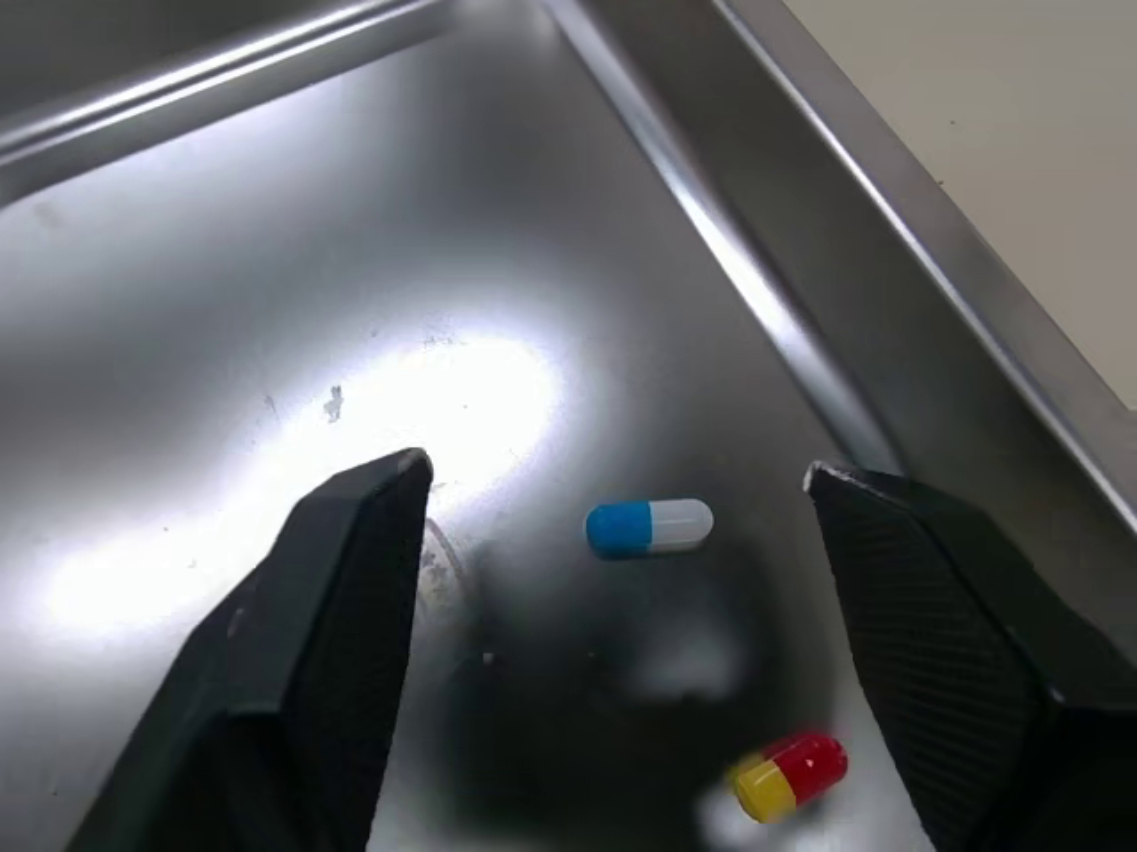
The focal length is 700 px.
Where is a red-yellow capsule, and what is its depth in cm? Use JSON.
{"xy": [786, 774], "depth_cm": 10.3}
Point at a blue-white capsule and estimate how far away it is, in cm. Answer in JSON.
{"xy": [649, 526], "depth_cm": 12.2}
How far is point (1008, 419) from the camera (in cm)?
10.8
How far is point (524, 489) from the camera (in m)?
0.129
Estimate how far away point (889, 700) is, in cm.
7.9
